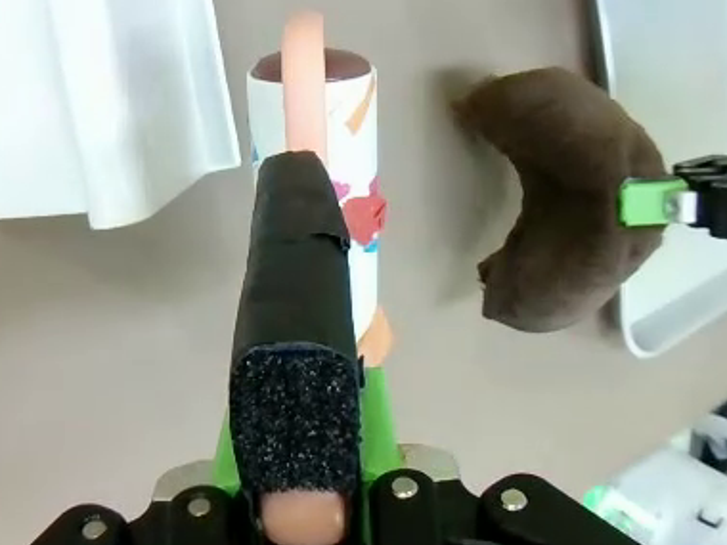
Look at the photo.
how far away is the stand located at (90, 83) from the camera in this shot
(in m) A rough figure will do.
Somewhere near 0.24 m.
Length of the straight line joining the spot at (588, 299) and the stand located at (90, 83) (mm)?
Roughly 275 mm in a straight line.
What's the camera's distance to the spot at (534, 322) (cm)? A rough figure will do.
39 cm from the camera.
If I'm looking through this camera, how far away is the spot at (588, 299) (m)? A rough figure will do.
Depth: 0.37 m.
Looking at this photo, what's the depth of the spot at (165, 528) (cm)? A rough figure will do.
I'd say 10 cm.
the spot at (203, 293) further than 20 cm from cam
yes
